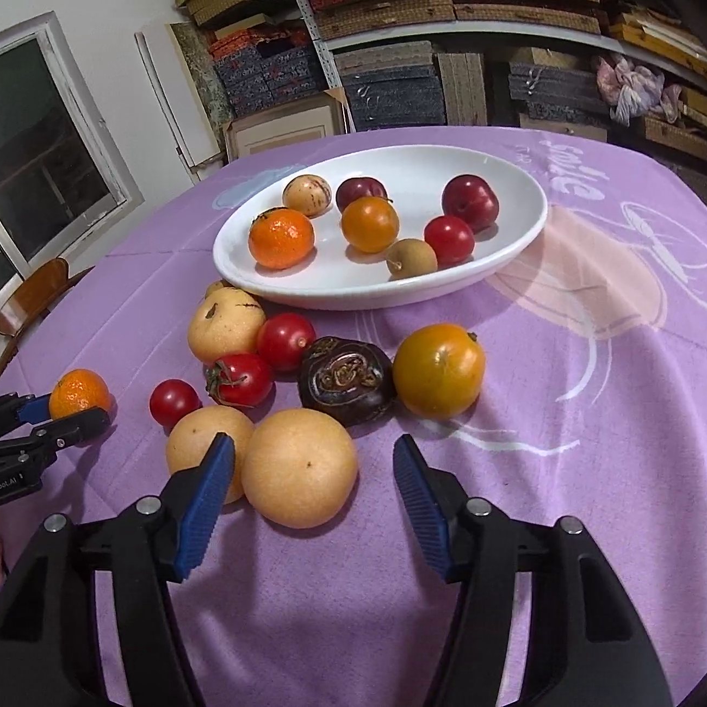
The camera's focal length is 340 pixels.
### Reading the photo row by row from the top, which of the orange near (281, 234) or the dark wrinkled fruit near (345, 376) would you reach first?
the orange

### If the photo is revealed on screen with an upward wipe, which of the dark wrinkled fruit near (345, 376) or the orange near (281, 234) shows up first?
the dark wrinkled fruit

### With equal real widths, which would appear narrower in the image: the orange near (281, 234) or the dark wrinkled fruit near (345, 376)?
the orange

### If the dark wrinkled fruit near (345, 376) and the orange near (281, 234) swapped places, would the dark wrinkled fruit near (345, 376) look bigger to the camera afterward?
no

